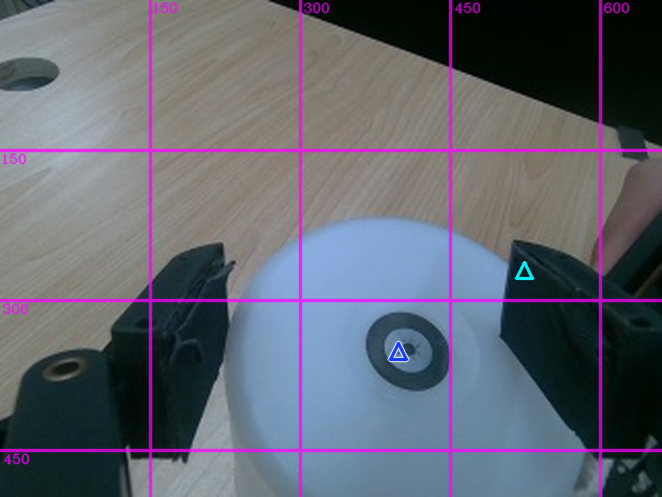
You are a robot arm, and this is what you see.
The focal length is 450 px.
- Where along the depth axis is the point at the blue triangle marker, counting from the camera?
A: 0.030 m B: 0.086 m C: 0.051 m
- B: 0.086 m
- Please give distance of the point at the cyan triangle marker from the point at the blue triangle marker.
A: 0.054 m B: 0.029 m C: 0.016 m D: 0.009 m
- B: 0.029 m
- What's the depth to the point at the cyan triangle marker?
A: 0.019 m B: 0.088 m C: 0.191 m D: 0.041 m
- B: 0.088 m
